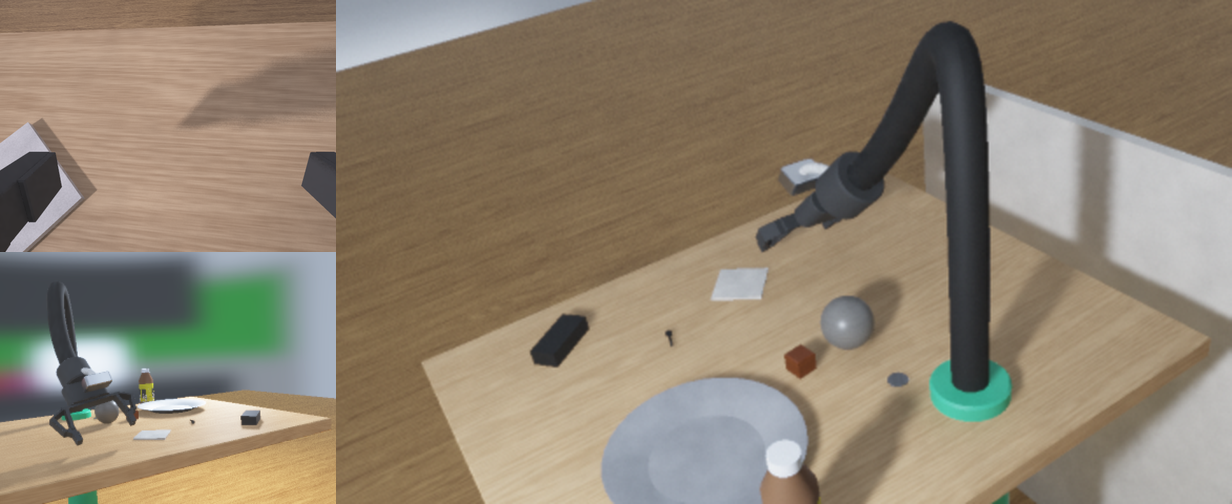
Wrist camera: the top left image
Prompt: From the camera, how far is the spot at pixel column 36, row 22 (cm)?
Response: 131.3 cm

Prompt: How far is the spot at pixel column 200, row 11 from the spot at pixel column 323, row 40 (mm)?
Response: 1186 mm

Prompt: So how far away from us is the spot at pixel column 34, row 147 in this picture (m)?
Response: 0.132 m

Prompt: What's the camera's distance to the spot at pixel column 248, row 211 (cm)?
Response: 10.5 cm

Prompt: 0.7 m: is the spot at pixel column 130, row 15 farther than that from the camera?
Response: yes

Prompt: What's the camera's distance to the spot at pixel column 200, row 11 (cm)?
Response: 117.2 cm

